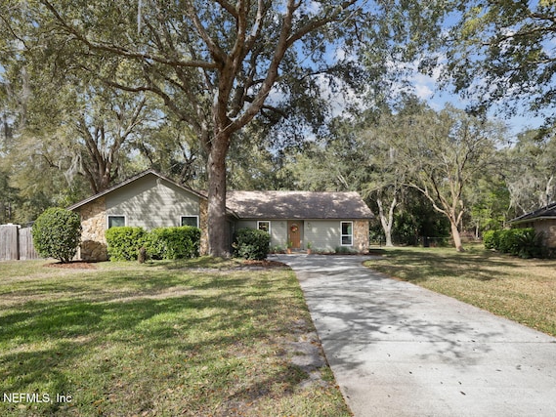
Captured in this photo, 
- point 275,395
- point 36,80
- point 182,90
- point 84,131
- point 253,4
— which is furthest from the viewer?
point 84,131

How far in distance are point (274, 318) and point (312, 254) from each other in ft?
51.7

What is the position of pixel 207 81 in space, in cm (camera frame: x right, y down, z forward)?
(-305, -551, 1420)

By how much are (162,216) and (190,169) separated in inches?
408

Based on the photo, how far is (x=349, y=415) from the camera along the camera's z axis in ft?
8.84

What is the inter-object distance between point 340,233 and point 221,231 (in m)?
10.6

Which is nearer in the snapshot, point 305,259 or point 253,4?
point 253,4

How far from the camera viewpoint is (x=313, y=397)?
2.98 m

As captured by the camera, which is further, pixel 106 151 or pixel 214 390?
pixel 106 151

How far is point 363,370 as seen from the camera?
3.59 m

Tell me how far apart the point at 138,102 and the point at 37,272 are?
1270 centimetres

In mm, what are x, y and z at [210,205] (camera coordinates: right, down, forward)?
(-2880, -122, 13972)

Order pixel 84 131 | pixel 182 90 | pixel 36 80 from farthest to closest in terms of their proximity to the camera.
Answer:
pixel 84 131, pixel 182 90, pixel 36 80

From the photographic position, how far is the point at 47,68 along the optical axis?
995 cm

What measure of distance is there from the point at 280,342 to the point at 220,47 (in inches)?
497

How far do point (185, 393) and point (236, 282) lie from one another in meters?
6.14

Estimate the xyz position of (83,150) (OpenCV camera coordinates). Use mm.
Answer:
(-12261, -3631, 20587)

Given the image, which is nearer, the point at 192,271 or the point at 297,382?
the point at 297,382

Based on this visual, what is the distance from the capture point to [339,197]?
959 inches

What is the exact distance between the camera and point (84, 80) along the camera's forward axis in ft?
38.9

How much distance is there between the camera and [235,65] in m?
12.0

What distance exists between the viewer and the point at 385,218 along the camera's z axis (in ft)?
111

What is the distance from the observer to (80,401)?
2.84 metres
